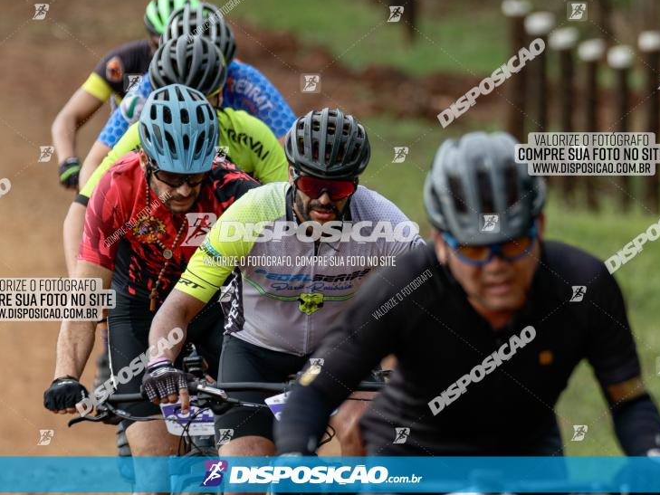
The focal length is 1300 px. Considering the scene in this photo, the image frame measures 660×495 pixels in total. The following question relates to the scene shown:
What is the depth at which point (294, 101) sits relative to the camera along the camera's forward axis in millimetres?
23977

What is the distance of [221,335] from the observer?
7.47m

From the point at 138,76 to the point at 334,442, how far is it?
4986mm

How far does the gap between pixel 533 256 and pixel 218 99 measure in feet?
15.6

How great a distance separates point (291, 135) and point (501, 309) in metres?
2.83

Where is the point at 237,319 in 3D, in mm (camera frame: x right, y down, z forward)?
(-476, 374, 6720)

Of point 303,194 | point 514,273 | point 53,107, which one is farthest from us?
point 53,107

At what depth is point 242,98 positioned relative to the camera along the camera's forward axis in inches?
366

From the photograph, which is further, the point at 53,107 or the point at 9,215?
the point at 53,107

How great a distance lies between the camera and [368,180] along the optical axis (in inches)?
802

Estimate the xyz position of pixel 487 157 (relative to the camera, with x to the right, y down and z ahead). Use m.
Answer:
(0.48, -0.28, 4.00)

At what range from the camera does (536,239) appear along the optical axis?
406cm

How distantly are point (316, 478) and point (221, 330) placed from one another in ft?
9.22

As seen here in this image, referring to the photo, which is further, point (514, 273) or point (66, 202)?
point (66, 202)

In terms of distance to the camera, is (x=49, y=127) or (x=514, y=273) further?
(x=49, y=127)

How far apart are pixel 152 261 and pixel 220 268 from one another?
1183 mm

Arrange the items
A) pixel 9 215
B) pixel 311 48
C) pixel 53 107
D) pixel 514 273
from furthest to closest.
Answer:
pixel 311 48
pixel 53 107
pixel 9 215
pixel 514 273

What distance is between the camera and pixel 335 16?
30427 millimetres

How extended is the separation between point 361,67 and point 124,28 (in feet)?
16.5

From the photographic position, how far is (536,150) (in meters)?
13.5

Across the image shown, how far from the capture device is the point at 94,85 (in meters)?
10.3

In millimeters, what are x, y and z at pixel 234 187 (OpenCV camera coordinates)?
(-525, -327, 7130)

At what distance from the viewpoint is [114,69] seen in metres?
10.2
